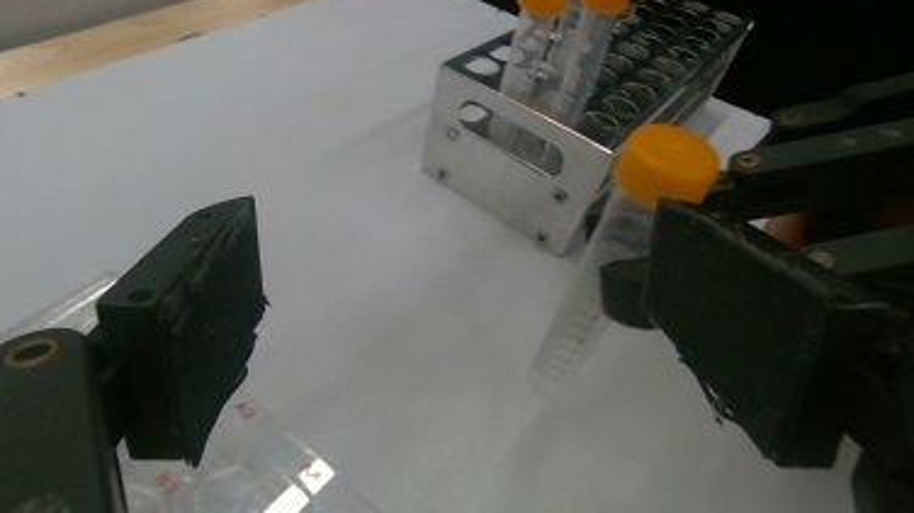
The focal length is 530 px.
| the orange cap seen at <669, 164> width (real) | 2.1cm |
